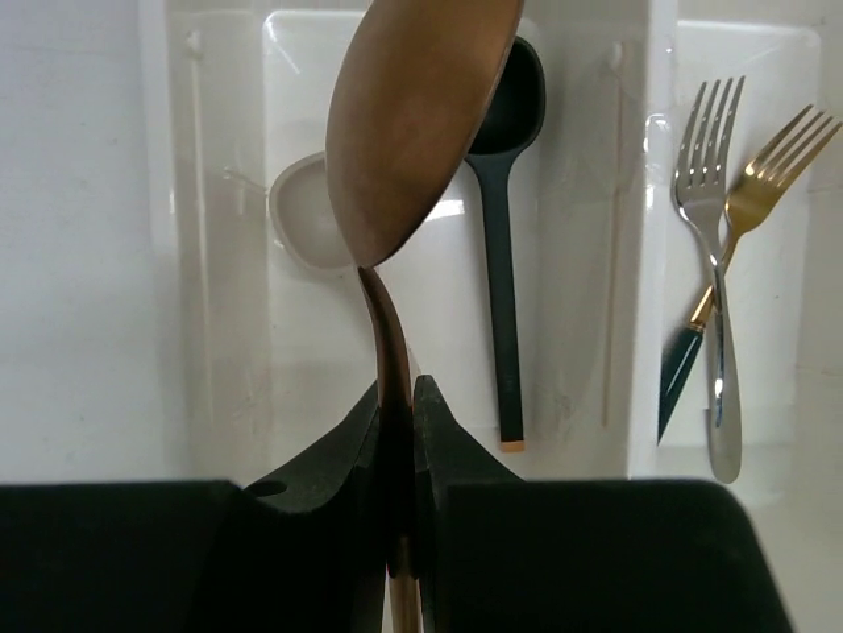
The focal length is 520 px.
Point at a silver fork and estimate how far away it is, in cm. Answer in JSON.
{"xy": [711, 238], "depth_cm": 24.4}
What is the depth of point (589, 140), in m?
0.180
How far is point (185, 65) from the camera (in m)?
0.144
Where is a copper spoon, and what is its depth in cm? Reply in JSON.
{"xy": [415, 125], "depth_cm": 8.5}
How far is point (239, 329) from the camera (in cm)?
19.0
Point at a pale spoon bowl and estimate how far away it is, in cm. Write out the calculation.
Position in the image: (306, 218)
Opposite edges: (291, 165), (319, 269)
Size in pixels = √((319 - 291)² + (269 - 165)²) = 108 px
Physical size ≈ 4.3 cm
Depth = focal length · physical size / size in pixels = 520 · 4.3 / 108 = 20.7 cm
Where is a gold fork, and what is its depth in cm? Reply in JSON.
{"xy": [763, 185], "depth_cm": 24.2}
